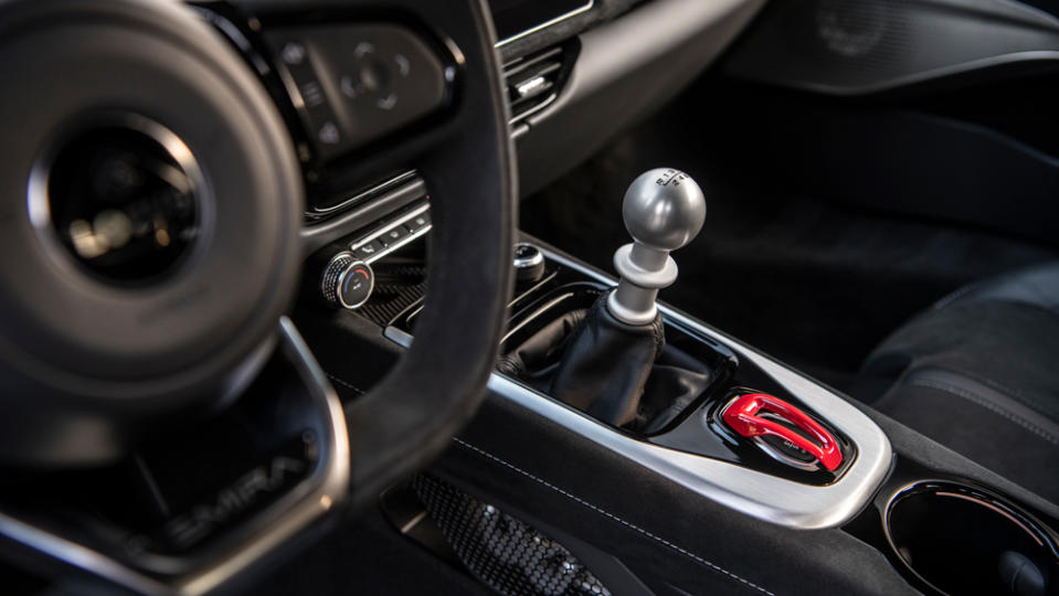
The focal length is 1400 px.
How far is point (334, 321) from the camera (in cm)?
81.3
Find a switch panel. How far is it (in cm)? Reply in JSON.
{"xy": [358, 80], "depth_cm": 58.9}
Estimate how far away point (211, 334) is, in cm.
54.2
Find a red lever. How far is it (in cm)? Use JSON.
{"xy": [790, 414], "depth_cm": 81.6}
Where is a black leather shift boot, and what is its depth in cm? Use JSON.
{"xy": [610, 368], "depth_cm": 80.9}
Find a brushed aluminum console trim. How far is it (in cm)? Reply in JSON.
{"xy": [726, 474], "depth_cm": 77.4}
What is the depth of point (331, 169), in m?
0.589
